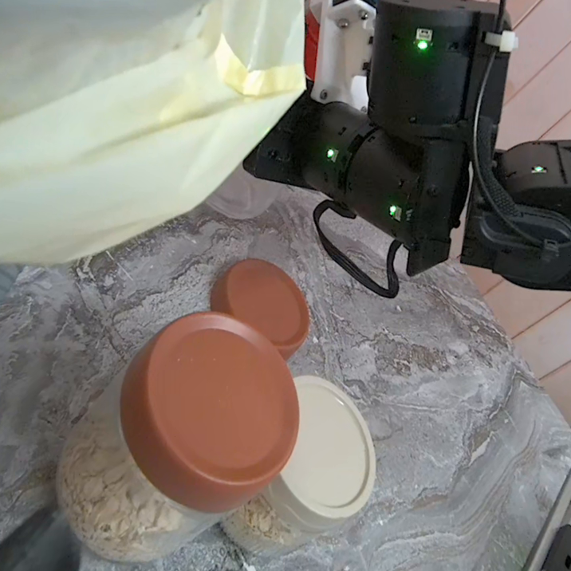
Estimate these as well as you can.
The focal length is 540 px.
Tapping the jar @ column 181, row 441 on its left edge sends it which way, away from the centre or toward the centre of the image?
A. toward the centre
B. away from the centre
A
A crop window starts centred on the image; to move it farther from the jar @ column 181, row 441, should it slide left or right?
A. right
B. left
A
